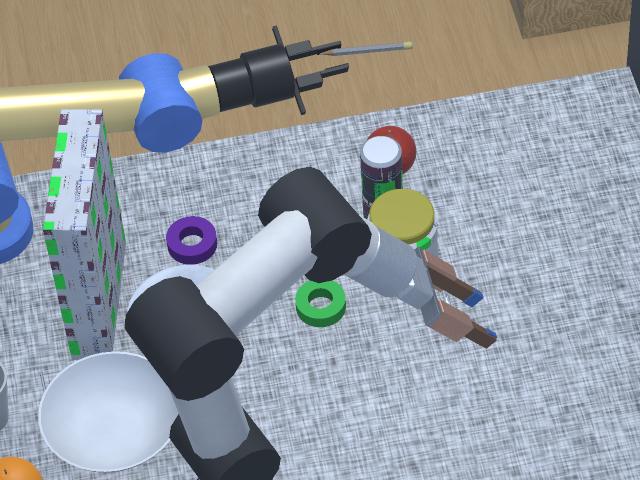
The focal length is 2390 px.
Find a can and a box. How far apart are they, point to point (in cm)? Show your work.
Can: at (379, 169), depth ≈ 302.6 cm
Box: at (85, 232), depth ≈ 280.9 cm
Gap across the image ≈ 36.1 cm
Depth gap = 302.6 − 280.9 = 21.7 cm
Total distance = √(gap across the image² + depth gap²) = √(36.1² + 21.7²) = 42.1 cm
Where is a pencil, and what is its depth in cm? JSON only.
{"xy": [369, 49], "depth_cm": 310.6}
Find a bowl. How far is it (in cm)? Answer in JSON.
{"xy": [107, 412], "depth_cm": 296.4}
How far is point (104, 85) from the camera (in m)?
3.010
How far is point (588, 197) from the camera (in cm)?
314.4
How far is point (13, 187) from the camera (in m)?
3.033
